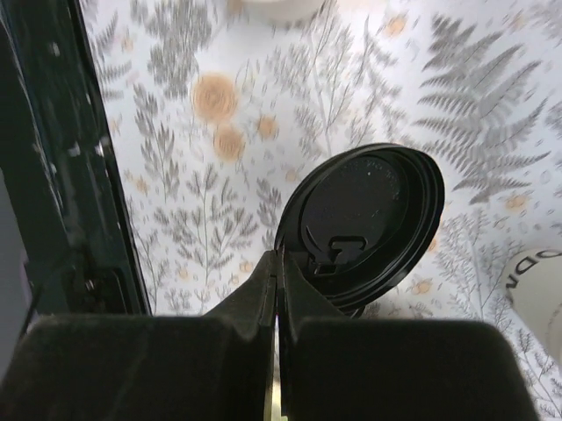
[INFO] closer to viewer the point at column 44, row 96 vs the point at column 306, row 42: the point at column 306, row 42
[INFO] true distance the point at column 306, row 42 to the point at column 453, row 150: 153 mm
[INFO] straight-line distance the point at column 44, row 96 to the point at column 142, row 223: 154 mm
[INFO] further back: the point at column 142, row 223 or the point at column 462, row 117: the point at column 142, row 223
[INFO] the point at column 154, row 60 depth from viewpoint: 307 mm
